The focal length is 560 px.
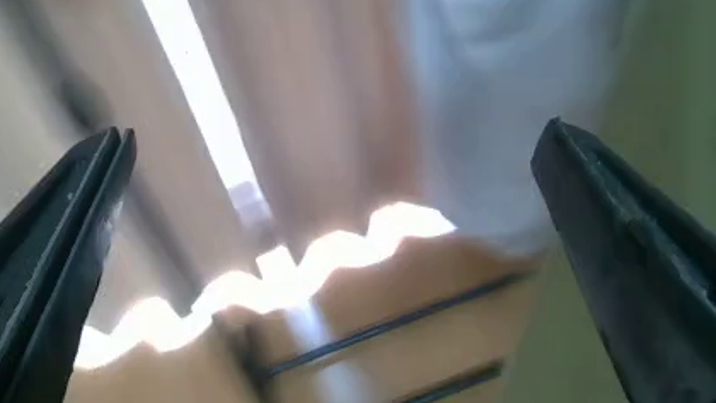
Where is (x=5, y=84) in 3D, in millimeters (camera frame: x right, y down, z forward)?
(-480, -159, 694)

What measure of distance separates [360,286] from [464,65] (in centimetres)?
61.6

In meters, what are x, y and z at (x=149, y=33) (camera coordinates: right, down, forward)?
(-0.283, -0.229, 0.709)

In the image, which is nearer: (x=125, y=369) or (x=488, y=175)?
(x=488, y=175)

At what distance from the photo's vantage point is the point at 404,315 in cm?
113.7

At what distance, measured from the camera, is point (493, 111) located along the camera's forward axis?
28.37 inches

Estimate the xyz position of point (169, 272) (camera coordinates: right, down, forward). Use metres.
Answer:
(-0.372, 0.138, 1.065)

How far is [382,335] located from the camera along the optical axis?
111.3 centimetres

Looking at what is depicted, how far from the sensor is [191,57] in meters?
0.753

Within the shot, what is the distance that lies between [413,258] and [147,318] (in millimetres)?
586

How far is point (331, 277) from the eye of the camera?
120.4cm

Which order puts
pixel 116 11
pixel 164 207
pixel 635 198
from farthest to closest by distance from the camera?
pixel 164 207
pixel 116 11
pixel 635 198

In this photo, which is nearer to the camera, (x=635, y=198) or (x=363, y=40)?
(x=635, y=198)

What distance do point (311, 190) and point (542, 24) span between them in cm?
55.4

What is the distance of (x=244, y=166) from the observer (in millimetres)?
933

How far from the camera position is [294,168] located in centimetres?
98.9

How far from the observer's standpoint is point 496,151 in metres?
0.776

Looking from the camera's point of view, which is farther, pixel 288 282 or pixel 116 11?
pixel 288 282

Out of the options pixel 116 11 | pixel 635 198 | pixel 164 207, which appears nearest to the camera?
pixel 635 198

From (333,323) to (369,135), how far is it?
15.78 inches

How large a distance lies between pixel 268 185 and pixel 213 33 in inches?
12.69

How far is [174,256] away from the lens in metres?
1.048

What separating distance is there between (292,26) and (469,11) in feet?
0.918
